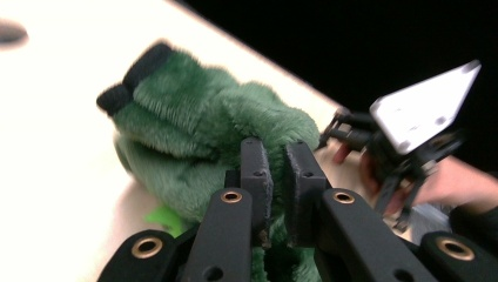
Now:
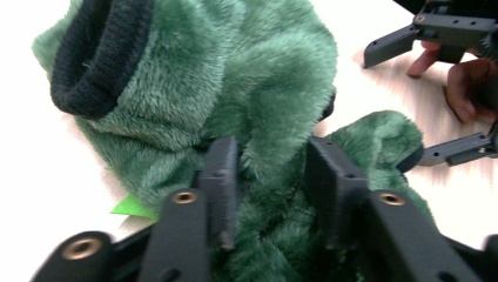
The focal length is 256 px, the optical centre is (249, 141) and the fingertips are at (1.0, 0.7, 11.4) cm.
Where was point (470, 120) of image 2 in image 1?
[375, 194]
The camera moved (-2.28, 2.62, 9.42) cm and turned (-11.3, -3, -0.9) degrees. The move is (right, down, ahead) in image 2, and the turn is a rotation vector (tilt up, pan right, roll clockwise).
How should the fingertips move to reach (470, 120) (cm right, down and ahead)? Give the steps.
In image 1: (375, 194)
Lens distortion: small
With the camera's turn undone = (375, 194) rotated by (11.3, 3, 0.9) degrees = (389, 146)
Shift in x = 389 - 470 = -81 px
Pixels from centre = 389 - 249 = 140 px
Depth = (focal length * move right - pixels from centre * move ahead) / shift = (256 * (-2.28) - 140 * 9.42) / (-81) = (-583.68 - 1318.8) / (-81) = -1902.48 / (-81) = 23.5 cm
Right of the camera ≈ 20.6 cm
Down from the camera ≈ -1.9 cm
From the fingertips = (right, down, depth) - fingertips = (20.6, -1.9, 23.5) - (1.0, 0.7, 11.4) = (19.6, -2.6, 12.1) cm
Between the fingers? no
